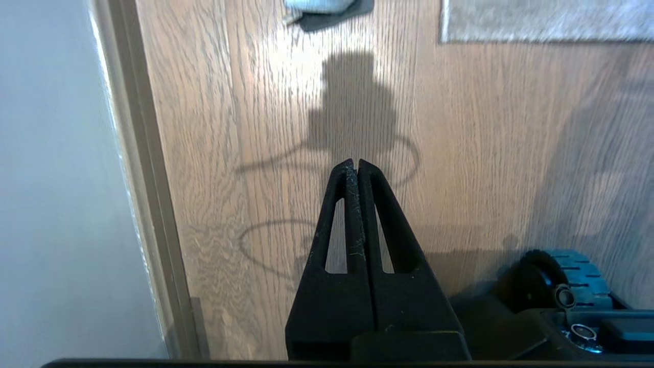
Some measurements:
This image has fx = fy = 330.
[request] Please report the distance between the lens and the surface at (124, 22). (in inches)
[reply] Its depth is about 16.1 in.
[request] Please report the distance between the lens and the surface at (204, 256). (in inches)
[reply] Its depth is about 22.2 in.
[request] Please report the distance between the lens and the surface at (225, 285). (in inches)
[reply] Its depth is about 23.0 in.
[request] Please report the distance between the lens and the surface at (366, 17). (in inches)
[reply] Its depth is about 17.1 in.
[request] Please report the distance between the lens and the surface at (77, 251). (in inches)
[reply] Its depth is about 14.1 in.
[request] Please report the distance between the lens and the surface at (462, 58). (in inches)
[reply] Its depth is about 17.8 in.
